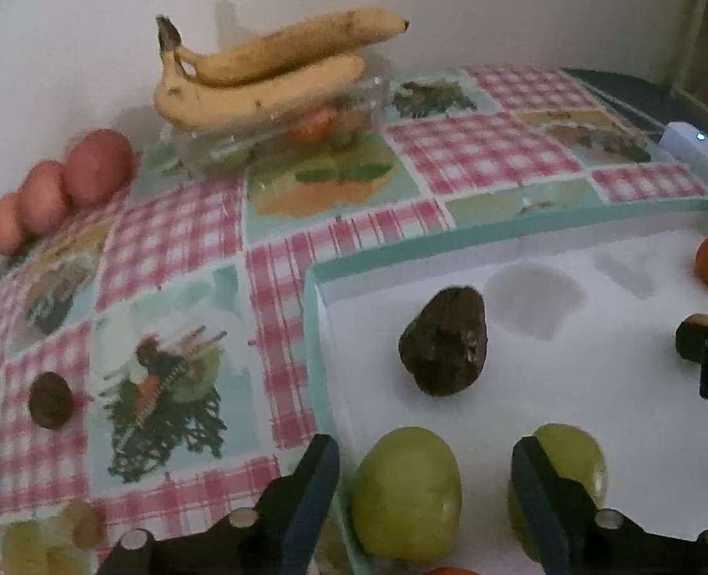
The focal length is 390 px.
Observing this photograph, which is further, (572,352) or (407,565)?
(572,352)

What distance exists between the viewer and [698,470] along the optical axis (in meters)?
0.116

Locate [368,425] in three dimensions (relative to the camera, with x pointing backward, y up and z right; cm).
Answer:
(-16.3, -6.0, 0.5)

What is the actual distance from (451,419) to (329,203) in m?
0.160

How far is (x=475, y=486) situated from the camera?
0.139 metres

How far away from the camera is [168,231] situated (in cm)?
27.2

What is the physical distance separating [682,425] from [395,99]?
0.370m

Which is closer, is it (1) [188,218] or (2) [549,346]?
(2) [549,346]

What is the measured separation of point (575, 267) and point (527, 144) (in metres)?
0.132

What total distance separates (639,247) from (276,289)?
0.232 meters

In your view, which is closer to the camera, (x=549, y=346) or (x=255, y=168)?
(x=549, y=346)

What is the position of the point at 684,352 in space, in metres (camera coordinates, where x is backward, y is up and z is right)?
(-0.144, -0.028, 0.167)

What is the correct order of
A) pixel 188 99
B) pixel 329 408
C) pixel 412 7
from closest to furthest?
pixel 329 408 < pixel 188 99 < pixel 412 7

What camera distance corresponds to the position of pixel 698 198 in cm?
19.4

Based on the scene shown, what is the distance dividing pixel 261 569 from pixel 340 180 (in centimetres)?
25.0

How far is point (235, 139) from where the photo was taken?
10.71 inches

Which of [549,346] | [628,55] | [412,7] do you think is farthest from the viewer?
[628,55]

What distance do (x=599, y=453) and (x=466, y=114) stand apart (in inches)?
12.49

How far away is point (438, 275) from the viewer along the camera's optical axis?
207 mm

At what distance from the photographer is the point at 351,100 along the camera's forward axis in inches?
10.78

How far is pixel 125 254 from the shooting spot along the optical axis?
26.8cm

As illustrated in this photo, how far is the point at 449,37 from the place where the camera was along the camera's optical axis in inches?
15.20

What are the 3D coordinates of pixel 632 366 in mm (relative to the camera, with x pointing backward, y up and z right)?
(-158, -37, 141)
